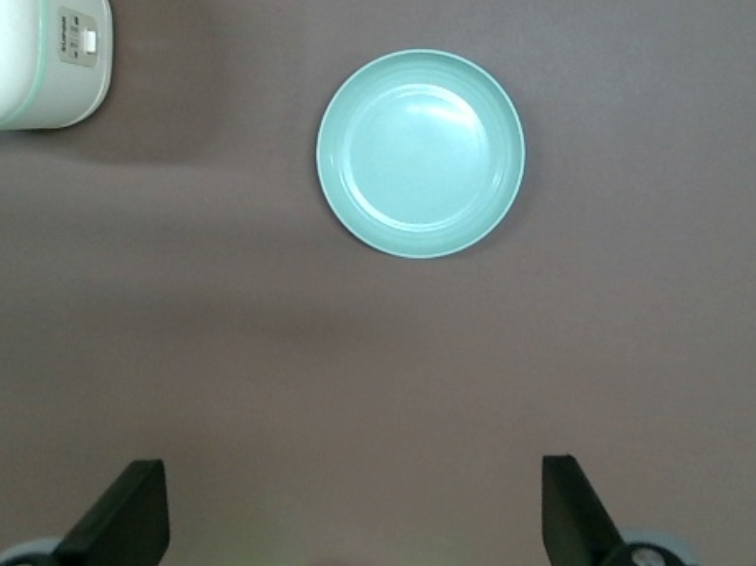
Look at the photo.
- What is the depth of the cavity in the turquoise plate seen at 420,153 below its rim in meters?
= 0.015
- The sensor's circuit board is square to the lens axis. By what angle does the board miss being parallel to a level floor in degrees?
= 14
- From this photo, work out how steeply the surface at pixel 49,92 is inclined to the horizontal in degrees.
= 87
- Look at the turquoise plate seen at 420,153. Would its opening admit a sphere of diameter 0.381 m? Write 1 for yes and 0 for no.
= 0
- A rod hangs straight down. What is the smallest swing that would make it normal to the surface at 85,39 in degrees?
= 87
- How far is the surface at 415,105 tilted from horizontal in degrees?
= 2
